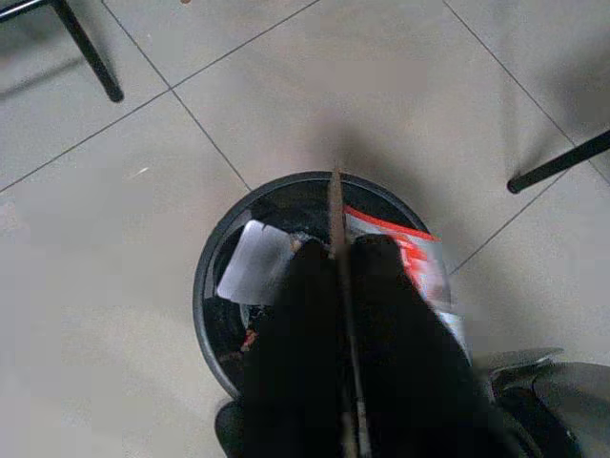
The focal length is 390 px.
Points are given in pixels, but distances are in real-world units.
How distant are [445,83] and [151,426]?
2.490 feet

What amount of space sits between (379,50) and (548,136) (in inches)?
14.13

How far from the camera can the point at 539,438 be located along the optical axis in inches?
10.99

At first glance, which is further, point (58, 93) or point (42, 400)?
point (58, 93)

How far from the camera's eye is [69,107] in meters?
0.63

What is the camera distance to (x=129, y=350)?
57.5 centimetres

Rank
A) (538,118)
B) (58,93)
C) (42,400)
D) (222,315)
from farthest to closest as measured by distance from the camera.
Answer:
1. (538,118)
2. (58,93)
3. (42,400)
4. (222,315)

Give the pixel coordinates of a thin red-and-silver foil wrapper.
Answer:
(418, 262)

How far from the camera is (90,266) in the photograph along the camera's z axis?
23.27 inches

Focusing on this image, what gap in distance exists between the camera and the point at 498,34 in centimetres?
76.4

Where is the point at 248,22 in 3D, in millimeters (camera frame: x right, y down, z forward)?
(-110, -380, 713)

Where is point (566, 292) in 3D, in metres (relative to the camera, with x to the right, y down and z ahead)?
(0.450, 0.111, 0.674)

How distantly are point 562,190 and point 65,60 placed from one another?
905 mm

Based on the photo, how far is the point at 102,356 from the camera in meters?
0.57

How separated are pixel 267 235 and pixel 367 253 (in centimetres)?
36.9

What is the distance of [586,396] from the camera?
27.5cm

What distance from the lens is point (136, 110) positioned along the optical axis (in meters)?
0.65

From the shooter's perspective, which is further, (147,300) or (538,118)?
(538,118)
